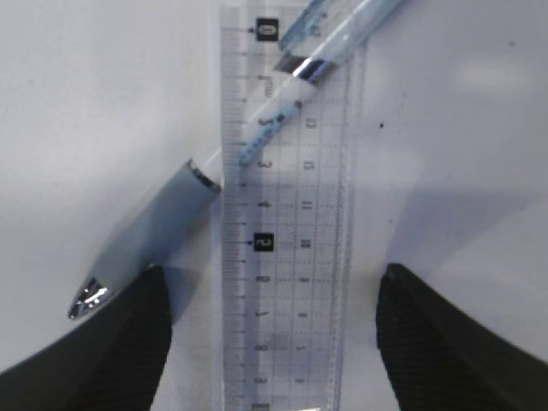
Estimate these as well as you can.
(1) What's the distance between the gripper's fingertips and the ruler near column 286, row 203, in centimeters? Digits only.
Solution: 2.6
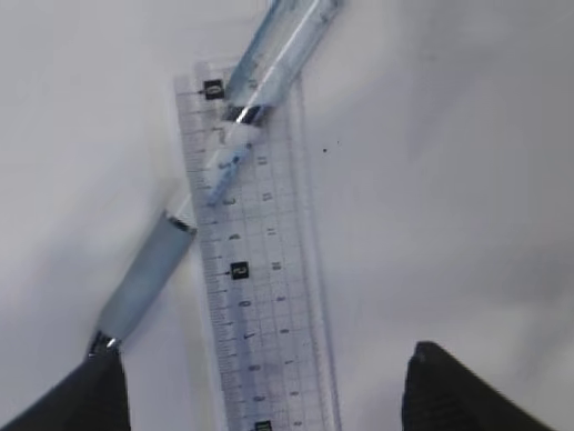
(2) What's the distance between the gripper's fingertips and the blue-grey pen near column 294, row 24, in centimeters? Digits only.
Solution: 8.9
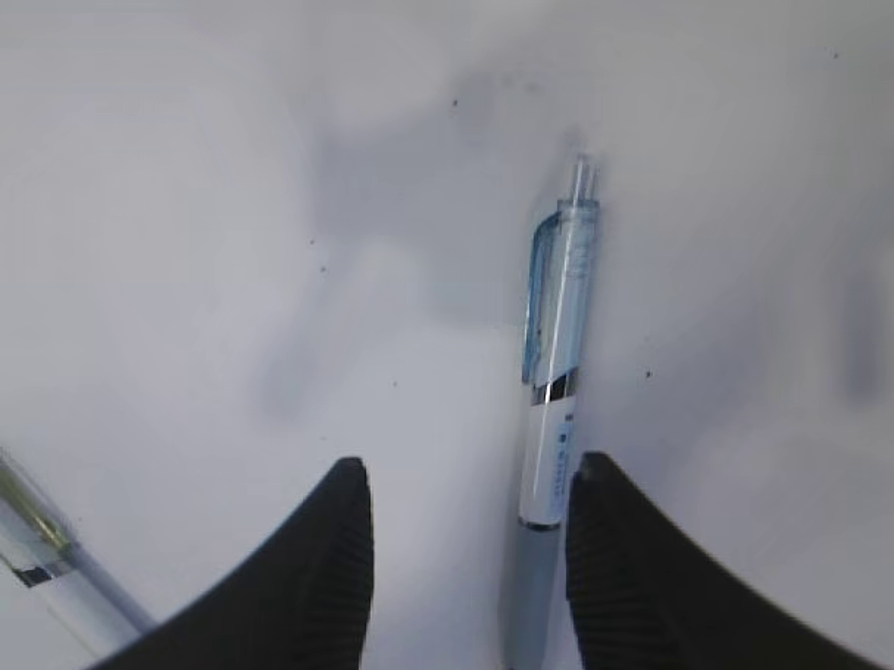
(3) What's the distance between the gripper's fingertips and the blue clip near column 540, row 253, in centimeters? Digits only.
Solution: 8.1
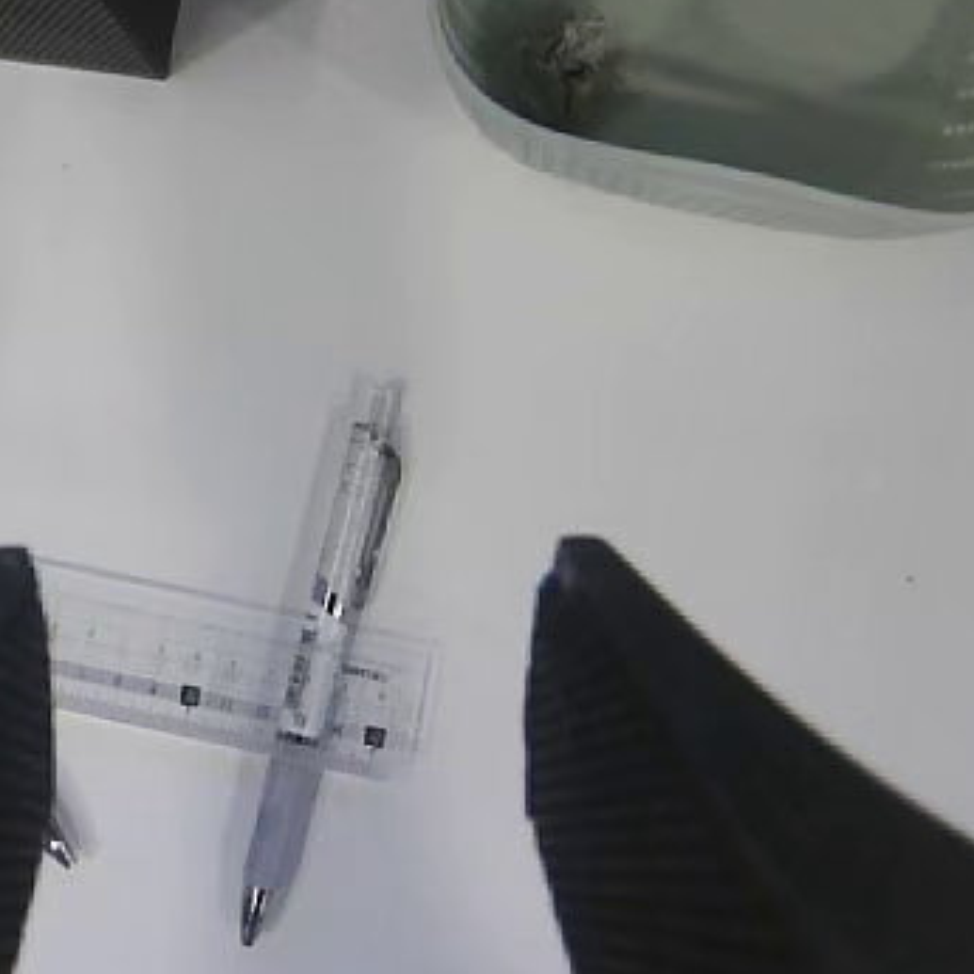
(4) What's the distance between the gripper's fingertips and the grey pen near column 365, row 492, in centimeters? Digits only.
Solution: 25.6
